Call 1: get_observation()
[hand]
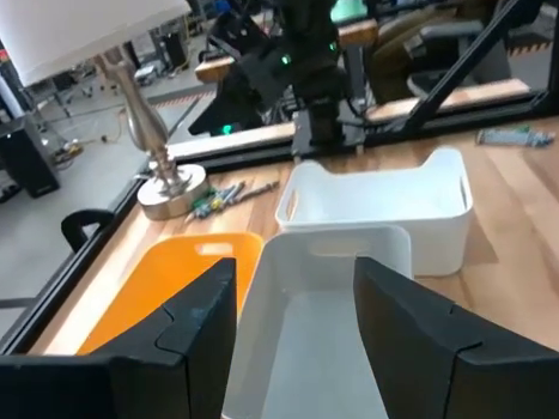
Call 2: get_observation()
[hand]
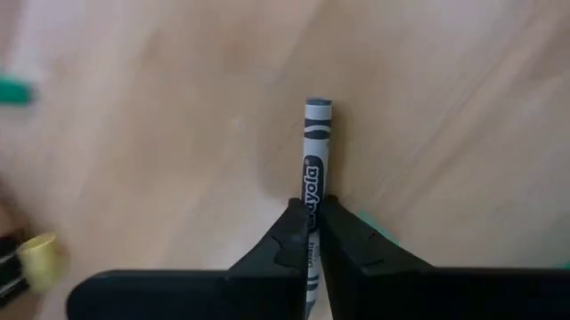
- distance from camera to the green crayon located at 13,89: 103 millimeters
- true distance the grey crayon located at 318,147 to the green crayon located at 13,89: 111 millimeters
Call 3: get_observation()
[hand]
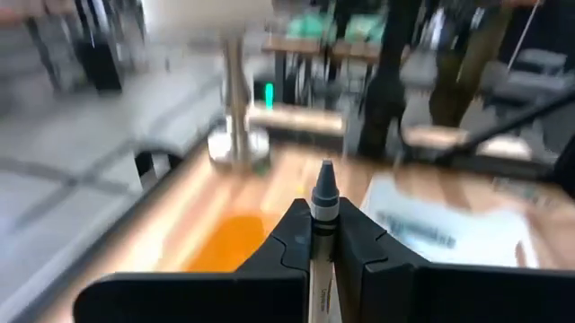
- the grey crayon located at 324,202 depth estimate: 85 millimeters
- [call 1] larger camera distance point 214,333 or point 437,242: Point 437,242
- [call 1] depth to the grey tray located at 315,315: 400 millimeters
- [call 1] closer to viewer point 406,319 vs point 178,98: Point 406,319
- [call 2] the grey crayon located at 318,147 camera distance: 92 millimeters
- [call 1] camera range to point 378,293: 88 millimeters
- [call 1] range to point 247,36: 434 millimeters
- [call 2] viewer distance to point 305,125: 93 millimeters
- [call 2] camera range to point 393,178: 100 millimeters
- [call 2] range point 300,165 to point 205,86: 42 millimeters
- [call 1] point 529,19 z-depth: 556 millimeters
